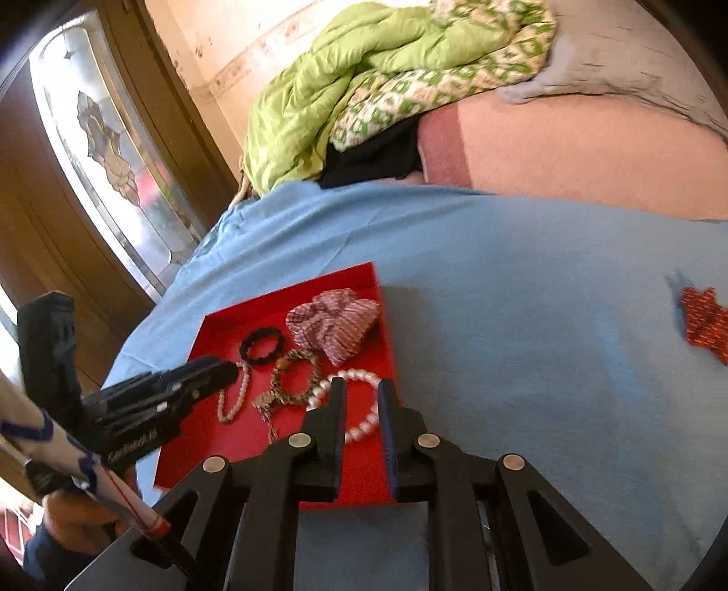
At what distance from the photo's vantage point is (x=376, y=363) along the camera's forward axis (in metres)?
0.247

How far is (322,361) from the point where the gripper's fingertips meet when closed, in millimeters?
141

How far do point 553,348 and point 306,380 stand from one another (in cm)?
22.5

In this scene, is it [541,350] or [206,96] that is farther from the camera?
[206,96]

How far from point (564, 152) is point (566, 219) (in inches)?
5.47

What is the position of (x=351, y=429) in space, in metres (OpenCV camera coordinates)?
(-0.007, 0.093, 0.210)

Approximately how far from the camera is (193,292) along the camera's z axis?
1.534 ft

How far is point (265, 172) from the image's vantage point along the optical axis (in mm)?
589

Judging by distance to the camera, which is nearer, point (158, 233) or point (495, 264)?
point (495, 264)

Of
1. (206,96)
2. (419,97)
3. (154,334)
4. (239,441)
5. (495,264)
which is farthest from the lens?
(206,96)

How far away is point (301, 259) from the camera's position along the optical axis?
16.53 inches

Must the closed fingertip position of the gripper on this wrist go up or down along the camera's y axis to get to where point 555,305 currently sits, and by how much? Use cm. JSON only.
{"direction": "up", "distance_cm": 4.4}

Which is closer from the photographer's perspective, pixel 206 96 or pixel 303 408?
pixel 303 408

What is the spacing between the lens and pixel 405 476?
0.220 ft

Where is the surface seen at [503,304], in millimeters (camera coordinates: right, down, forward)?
(140, -9, 247)

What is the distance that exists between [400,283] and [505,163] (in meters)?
0.310

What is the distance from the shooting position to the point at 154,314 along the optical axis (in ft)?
1.573

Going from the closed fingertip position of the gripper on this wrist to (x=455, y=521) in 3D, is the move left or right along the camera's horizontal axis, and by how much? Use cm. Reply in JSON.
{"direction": "right", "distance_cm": 2.0}

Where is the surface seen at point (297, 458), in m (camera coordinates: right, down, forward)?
(-0.017, 0.040, 0.069)

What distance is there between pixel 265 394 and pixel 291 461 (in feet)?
0.674

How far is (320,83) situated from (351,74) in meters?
0.077

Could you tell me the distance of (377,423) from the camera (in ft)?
0.668

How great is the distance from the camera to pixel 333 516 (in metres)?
0.163

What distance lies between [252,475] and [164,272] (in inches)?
42.89

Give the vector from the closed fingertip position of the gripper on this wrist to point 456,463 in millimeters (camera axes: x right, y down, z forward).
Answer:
(25, 4, -64)

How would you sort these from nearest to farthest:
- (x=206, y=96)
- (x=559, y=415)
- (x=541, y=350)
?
(x=559, y=415) < (x=541, y=350) < (x=206, y=96)

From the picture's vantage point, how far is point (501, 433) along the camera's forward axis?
0.552 ft
